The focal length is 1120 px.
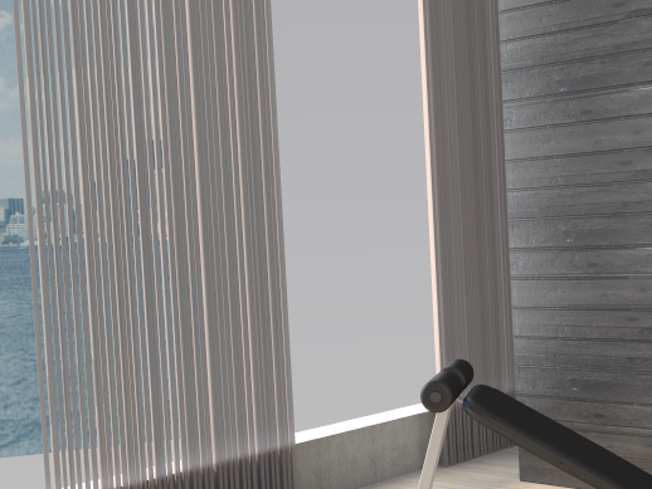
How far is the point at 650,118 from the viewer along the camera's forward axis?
13.9ft

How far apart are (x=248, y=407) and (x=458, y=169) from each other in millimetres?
1662

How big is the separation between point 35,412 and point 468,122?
95.8 ft

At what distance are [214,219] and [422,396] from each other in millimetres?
1684

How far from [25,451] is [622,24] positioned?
30570 mm

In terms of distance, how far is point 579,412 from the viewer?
4.54 meters

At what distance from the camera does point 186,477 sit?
4097 mm

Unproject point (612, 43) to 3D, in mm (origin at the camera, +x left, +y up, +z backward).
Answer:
(-1128, 794, -4353)

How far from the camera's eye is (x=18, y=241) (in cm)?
3249

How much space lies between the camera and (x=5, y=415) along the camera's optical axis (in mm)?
32377

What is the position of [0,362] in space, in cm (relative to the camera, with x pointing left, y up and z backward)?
(916, -336, -3234)

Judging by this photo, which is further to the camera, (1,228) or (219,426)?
(1,228)

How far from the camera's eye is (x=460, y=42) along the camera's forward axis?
5.31 m

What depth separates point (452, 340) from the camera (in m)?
5.19

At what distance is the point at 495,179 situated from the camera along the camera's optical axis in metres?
5.46

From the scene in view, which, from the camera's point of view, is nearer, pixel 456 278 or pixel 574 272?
pixel 574 272

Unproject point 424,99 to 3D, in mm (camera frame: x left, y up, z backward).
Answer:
(-457, 666, -5144)

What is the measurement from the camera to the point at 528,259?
4688mm

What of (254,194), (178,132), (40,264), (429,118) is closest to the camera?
(40,264)

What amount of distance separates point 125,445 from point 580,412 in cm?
185

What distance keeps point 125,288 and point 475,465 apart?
203cm

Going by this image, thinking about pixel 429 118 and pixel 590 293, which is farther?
pixel 429 118

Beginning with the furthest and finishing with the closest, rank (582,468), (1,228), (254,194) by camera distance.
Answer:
(1,228)
(254,194)
(582,468)
